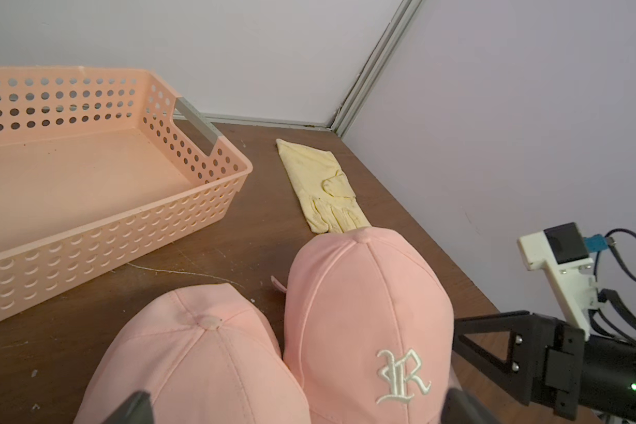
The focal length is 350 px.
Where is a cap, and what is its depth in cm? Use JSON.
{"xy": [194, 350], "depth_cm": 20.3}
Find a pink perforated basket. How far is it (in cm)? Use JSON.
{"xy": [21, 178], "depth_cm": 35.7}
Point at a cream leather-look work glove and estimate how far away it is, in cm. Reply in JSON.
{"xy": [321, 186], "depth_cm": 60.7}
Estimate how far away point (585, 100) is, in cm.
53.9
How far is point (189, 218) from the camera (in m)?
0.376
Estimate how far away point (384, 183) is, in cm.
81.2
